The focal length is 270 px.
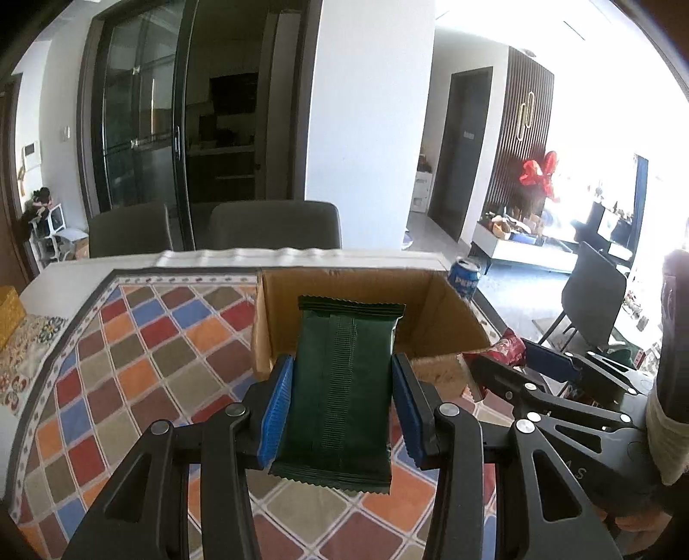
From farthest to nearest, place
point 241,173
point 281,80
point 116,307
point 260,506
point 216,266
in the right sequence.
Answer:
1. point 241,173
2. point 281,80
3. point 216,266
4. point 116,307
5. point 260,506

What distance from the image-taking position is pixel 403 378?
97mm

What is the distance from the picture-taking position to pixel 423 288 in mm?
356

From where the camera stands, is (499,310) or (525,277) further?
(525,277)

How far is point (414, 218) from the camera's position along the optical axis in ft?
10.77

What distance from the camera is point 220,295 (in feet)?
1.64

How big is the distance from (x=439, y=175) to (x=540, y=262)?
1738 mm

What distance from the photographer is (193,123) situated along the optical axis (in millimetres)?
2533

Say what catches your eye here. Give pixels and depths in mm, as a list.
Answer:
- dark green snack packet (345, 388): 105 mm
- open cardboard box (276, 310): 335 mm

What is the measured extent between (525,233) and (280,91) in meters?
2.32

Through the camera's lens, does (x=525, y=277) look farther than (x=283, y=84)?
Yes

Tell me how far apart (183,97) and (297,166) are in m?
0.82

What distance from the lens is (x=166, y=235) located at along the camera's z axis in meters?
0.70

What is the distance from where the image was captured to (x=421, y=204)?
3436 millimetres

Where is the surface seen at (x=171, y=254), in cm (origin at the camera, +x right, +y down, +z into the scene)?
(-47.0, -10.6, 61.9)

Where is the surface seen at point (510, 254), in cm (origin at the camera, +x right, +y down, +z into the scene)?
(158.7, -35.9, 209.6)

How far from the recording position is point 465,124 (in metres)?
2.44

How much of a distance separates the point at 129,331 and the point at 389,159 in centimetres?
134.7
